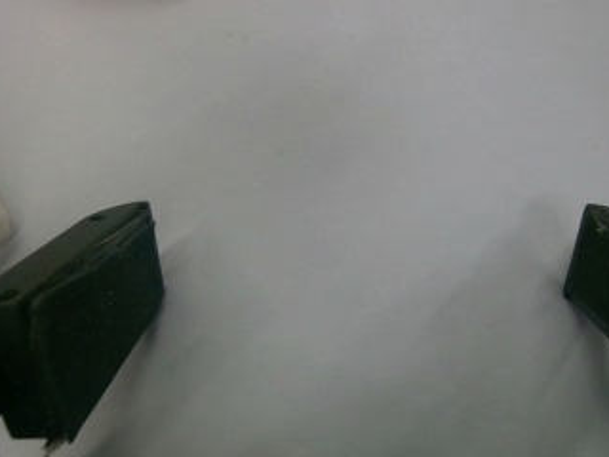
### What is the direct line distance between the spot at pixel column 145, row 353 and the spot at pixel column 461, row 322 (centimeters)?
7.1

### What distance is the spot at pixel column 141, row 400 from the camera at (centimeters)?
9.0

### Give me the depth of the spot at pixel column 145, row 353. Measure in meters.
0.094

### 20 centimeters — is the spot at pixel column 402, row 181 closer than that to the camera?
Yes

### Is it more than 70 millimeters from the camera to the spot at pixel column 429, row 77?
Yes

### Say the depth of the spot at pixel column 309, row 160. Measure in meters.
0.112

